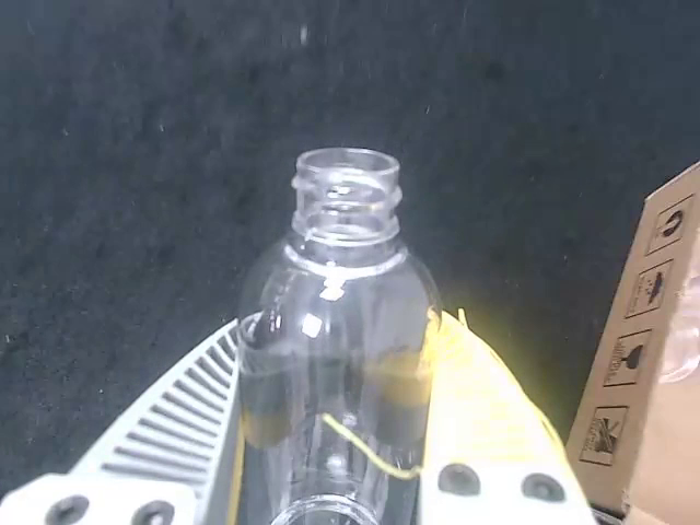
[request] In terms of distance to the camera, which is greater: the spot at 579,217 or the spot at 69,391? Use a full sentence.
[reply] Checking the spot at 579,217 against the spot at 69,391, the farther from the camera turns out to be the spot at 579,217.
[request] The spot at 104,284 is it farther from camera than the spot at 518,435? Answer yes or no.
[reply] yes
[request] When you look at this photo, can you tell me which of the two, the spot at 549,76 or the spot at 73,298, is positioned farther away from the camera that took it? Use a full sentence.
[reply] Comparing how far the spot at 549,76 and the spot at 73,298 are from the camera, the farther is the spot at 549,76.
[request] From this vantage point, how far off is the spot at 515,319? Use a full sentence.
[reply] The camera depth at the spot at 515,319 is 8.7 in.
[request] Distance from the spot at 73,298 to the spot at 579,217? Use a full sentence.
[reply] The distance of the spot at 579,217 from the spot at 73,298 is about 9.1 in.
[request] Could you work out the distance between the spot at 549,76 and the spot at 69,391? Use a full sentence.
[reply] The vector from the spot at 549,76 to the spot at 69,391 has a length of 10.6 in.
